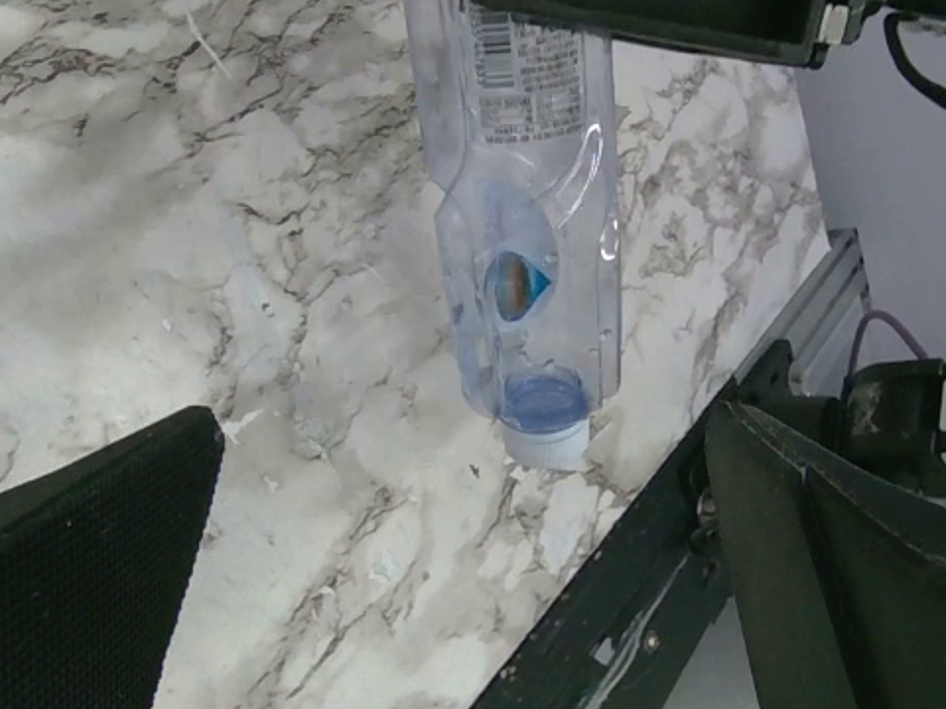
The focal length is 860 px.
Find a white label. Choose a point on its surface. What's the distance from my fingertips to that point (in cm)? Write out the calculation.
Where the fingertips would meet: pixel (460, 422), depth ≈ 14.9 cm
White label: pixel (527, 58), depth ≈ 21.7 cm
Ahead = object depth - fingertip depth = 21.7 - 14.9 = 6.8 cm
Right of the fingertips ≈ 1.4 cm
Down from the fingertips ≈ -8.4 cm
Straight-line distance = √(ahead² + right² + down²) = √(6.8² + 1.4² + (-8.4)²) = 10.9 cm
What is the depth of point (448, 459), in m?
0.39
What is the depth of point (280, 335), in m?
0.32
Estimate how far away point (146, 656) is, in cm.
11.9
